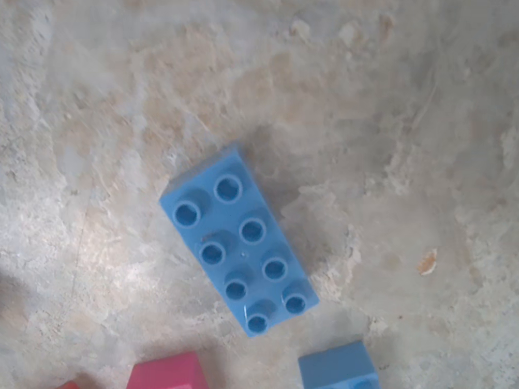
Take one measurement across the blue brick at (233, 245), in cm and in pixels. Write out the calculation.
Actual size ≈ 3.1 cm
Endpoints: (200, 264), (277, 223)
Size in pixels = √((277 − 200)² + (264 − 223)²) = 87 px
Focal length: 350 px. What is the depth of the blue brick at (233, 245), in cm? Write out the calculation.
Distance = focal length × actual size / size in pixels = 350 × 3.1 / 87 = 12.5 cm
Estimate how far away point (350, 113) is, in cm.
12.8
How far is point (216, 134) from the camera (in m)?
0.131
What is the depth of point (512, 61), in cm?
12.3
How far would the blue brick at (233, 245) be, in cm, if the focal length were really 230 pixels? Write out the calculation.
Distance = focal length × actual size / size in pixels = 230 × 3.1 / 87 = 8.2 cm
